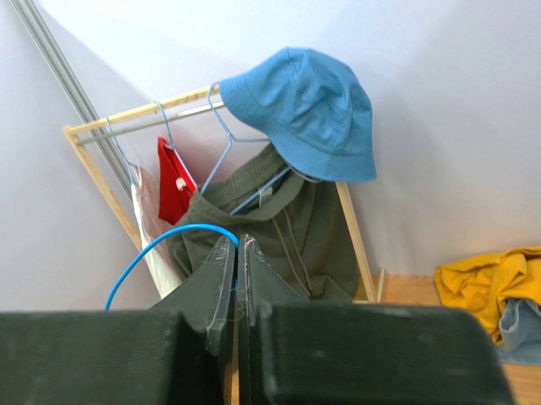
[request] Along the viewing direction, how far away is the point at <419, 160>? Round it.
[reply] That's 74 cm.
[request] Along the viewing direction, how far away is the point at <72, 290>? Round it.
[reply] That's 88 cm.
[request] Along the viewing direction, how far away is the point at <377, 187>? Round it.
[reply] That's 81 cm.
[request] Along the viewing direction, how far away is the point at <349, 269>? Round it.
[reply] That's 86 cm.
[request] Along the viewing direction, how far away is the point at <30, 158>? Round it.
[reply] That's 81 cm.
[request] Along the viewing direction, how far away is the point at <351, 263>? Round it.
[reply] That's 86 cm.
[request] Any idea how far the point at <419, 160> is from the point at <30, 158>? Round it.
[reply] Somewhere around 87 cm.
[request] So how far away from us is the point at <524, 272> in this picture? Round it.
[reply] 62 cm.
